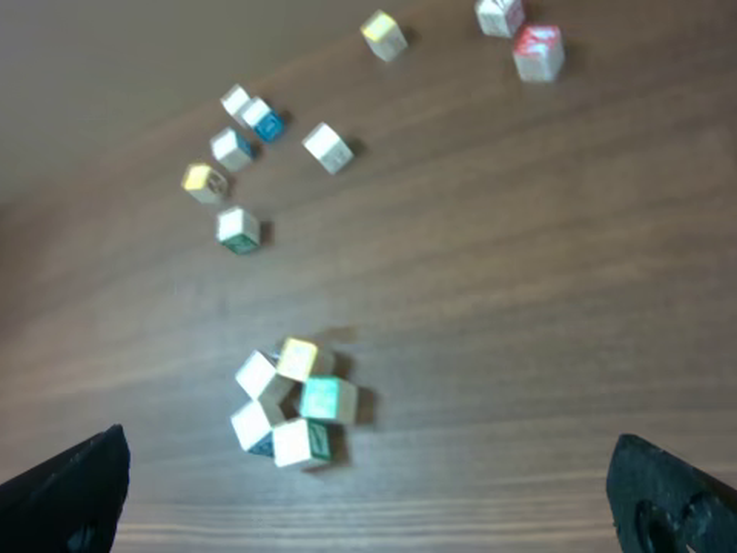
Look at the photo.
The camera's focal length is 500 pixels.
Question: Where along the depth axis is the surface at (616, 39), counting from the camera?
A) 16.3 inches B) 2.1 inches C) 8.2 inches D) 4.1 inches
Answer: A

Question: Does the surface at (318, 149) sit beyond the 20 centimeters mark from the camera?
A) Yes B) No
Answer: A

